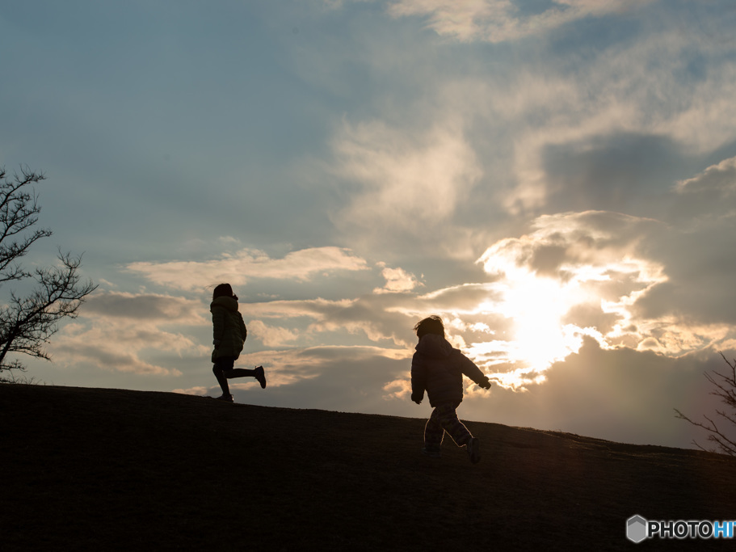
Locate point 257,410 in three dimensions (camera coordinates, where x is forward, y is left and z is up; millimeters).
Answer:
(11486, 2122, -2573)

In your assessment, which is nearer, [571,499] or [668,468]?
[571,499]

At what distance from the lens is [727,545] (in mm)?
6350

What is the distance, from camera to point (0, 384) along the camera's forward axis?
11.0m

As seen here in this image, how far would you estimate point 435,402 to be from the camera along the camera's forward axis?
360 inches

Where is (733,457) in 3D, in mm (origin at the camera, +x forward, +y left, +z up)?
(11444, -6856, -3412)

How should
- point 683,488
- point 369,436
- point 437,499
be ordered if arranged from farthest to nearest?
point 369,436 → point 683,488 → point 437,499

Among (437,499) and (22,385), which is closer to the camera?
(437,499)

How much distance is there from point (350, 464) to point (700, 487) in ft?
16.6

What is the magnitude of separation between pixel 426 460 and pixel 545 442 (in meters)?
3.43

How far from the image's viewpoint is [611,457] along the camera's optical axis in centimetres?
1060

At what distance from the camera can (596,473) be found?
9.14 meters

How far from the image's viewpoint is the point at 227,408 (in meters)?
11.1

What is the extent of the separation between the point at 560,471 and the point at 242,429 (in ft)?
16.0

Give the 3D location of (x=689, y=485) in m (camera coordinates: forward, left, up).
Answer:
(8.86, -4.67, -3.05)

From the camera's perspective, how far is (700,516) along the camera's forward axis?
7.23m

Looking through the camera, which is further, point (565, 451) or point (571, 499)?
point (565, 451)

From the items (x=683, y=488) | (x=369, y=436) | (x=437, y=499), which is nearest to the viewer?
(x=437, y=499)

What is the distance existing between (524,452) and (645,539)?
151 inches

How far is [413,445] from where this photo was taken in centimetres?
996

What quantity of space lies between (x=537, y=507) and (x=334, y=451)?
122 inches

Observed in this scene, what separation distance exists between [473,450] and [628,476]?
2572 mm

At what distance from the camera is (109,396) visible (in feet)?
35.0
